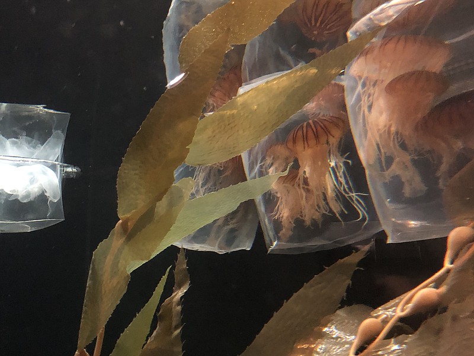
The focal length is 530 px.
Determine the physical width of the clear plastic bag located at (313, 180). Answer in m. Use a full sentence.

The physical width of the clear plastic bag located at (313, 180) comes out to 0.280 m.

